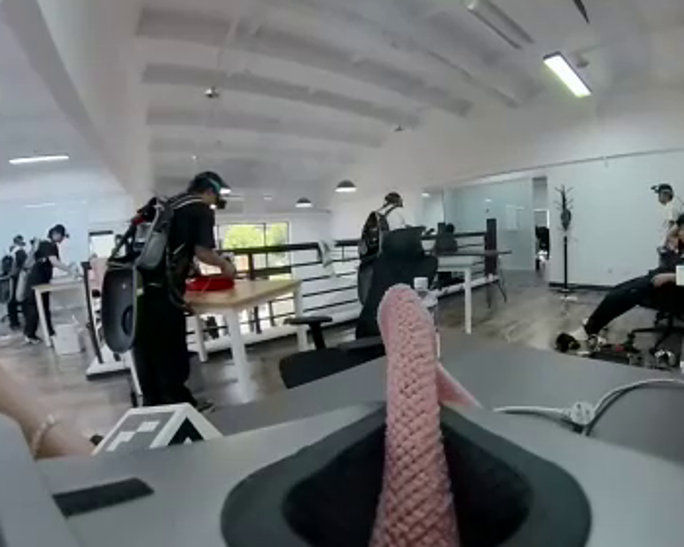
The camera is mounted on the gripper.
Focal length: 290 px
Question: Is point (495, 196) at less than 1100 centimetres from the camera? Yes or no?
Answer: Yes

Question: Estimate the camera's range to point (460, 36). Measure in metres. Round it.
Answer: Approximately 2.83 metres

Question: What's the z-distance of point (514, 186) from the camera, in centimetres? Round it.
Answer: Approximately 479 centimetres

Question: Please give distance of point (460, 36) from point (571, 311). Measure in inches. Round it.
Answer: Approximately 156 inches

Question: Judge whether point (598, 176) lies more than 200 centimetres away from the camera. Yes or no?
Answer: Yes

